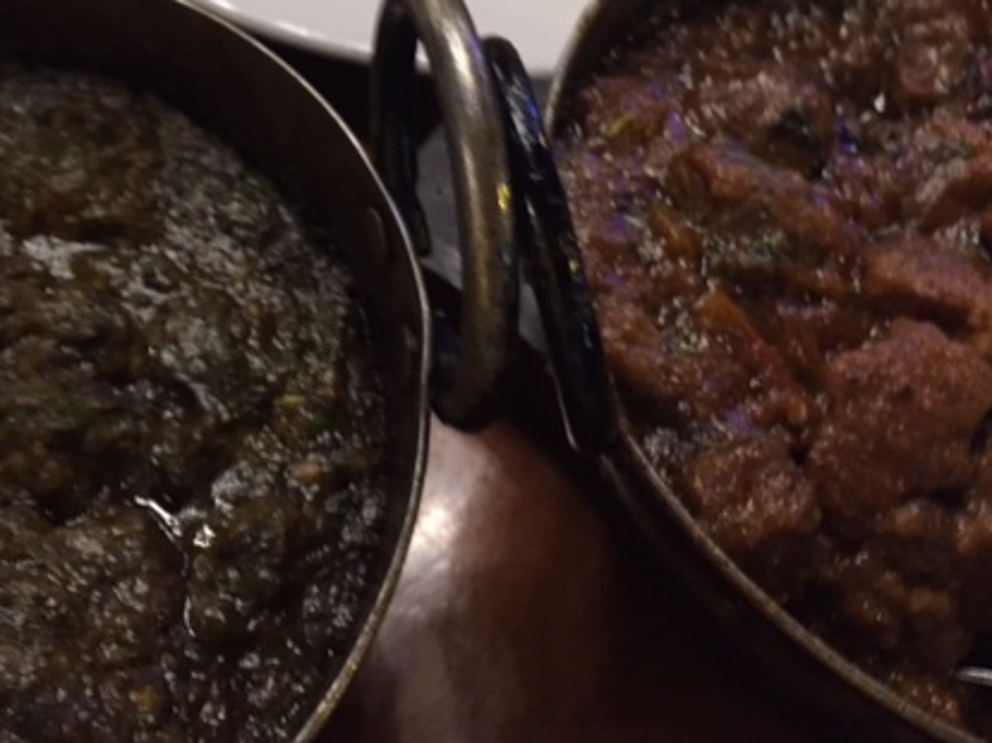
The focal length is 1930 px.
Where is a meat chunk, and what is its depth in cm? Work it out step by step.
Position in the image: (899, 423)
Endpoints: (827, 514), (959, 346)
Size in the image = sqrt((959 - 827)^2 + (514 - 346)^2) = 214 px
Physical size: about 3.1 cm
Depth = focal length * physical size / size in the image = 1930 * 3.1 / 214 = 28.0 cm
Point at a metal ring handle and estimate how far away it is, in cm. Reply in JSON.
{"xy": [468, 164], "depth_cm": 24.0}
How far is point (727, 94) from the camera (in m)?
0.32
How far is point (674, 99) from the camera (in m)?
0.32
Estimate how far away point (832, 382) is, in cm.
28.3
